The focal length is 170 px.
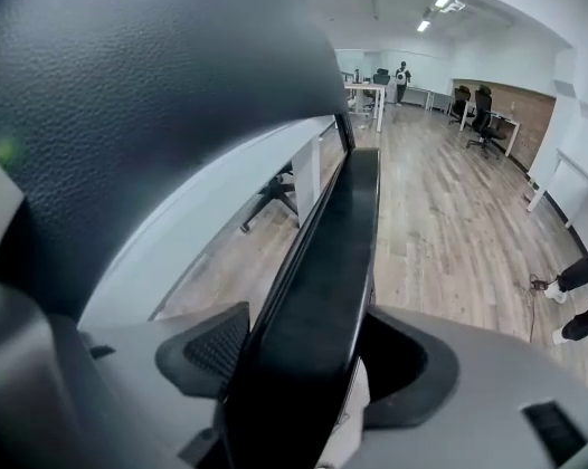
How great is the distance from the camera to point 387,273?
2.695 feet

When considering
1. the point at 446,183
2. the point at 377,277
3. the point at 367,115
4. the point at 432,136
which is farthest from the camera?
the point at 367,115

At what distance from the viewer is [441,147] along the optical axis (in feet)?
6.087

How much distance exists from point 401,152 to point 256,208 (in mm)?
1951

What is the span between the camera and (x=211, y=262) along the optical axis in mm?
1032

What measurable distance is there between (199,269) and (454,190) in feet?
7.320

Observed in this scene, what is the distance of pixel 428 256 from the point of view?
0.834 metres

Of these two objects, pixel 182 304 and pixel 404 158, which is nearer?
pixel 182 304

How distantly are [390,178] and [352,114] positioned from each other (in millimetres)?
3149

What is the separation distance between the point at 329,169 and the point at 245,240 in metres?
1.097

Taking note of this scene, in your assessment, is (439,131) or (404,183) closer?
(404,183)

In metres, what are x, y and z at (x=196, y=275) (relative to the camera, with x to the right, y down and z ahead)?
(-0.622, 0.266, 0.989)

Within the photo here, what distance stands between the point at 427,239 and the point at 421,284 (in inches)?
13.38

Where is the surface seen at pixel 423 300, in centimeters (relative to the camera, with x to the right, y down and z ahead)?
(63.2, 34.1, 68.5)

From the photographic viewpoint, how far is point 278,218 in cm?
122.6

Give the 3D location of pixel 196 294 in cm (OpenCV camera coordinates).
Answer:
(-58.3, 36.3, 91.4)

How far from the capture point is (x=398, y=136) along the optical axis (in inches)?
85.33

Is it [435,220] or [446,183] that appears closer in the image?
[435,220]

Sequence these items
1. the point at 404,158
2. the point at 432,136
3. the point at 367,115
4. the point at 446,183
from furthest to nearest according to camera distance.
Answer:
1. the point at 367,115
2. the point at 432,136
3. the point at 404,158
4. the point at 446,183

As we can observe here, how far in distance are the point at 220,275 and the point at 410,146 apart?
270.3cm

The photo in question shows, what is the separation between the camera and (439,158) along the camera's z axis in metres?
1.624

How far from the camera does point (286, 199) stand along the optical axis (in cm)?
115.1

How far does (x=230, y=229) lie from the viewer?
1202 millimetres
